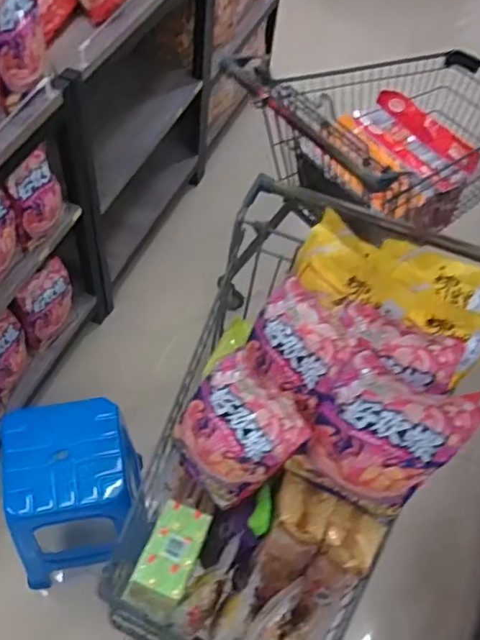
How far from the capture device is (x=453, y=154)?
5.522ft

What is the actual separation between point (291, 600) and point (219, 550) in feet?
0.50

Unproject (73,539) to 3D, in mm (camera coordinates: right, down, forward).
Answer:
(-491, 647, 1555)

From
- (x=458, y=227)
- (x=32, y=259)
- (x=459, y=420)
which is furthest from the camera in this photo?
(x=458, y=227)

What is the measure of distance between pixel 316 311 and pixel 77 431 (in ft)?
2.25

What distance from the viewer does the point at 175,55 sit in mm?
2133

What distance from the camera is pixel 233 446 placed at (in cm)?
85.1

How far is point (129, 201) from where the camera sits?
7.081 ft

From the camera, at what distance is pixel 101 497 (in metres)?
1.17

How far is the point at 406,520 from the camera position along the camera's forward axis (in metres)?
1.66

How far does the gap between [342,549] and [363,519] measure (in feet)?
0.25

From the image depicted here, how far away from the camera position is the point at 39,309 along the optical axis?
5.413ft

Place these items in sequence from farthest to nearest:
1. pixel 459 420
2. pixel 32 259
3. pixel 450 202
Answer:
pixel 450 202 > pixel 32 259 > pixel 459 420

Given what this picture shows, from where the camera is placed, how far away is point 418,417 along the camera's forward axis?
2.461ft

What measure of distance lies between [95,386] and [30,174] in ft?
3.56

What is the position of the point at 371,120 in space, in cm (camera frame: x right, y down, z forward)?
(38.7, -58.8, 182.9)

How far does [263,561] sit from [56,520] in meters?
0.53

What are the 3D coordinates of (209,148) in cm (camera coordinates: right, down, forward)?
(-14.4, -74.7, 260.5)

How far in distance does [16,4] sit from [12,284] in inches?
24.36

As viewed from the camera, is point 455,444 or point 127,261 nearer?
point 455,444

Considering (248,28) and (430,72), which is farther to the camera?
(248,28)

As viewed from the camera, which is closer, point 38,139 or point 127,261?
point 38,139

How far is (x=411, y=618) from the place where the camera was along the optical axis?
5.135ft
